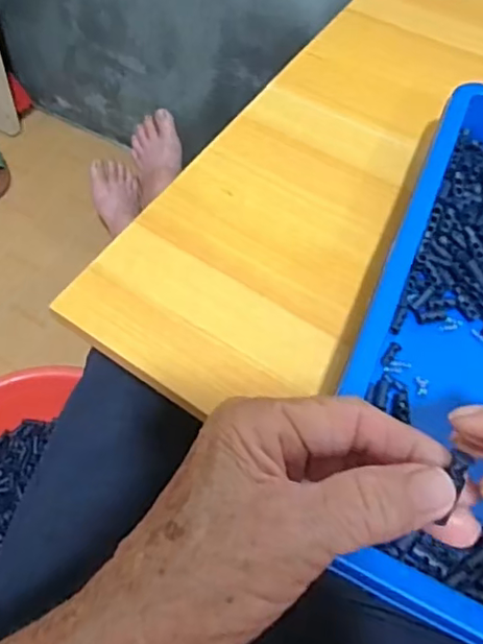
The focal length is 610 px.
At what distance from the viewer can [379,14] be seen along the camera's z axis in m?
0.637

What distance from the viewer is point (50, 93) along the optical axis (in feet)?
3.893

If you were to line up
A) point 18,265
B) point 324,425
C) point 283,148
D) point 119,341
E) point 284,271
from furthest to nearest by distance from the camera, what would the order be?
point 18,265, point 283,148, point 284,271, point 119,341, point 324,425

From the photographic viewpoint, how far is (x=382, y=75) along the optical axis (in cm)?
57.6

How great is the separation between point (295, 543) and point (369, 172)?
36.1 centimetres

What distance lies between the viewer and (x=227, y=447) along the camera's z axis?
22.0 centimetres

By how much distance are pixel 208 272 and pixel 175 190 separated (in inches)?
3.39

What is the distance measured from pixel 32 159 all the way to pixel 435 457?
41.84 inches

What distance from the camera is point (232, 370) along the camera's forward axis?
405 millimetres

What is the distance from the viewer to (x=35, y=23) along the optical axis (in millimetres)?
1043

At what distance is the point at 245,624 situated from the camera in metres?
0.197

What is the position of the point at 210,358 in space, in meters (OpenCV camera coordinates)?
(-0.022, 0.022, 0.409)

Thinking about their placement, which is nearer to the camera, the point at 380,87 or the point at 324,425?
the point at 324,425

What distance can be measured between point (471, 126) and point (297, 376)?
0.800 ft

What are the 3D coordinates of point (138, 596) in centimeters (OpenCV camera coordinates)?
(-3.3, 8.3, 19.6)

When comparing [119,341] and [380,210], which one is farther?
[380,210]

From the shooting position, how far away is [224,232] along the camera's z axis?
45.7 cm

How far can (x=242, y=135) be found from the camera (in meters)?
0.517

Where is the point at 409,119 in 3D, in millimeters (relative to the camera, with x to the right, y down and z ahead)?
(144, -178, 542)

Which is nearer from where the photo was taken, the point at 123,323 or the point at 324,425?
the point at 324,425

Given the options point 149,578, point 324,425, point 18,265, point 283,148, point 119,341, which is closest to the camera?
point 149,578

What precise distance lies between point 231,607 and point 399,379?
0.233 meters

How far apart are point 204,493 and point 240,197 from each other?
309mm
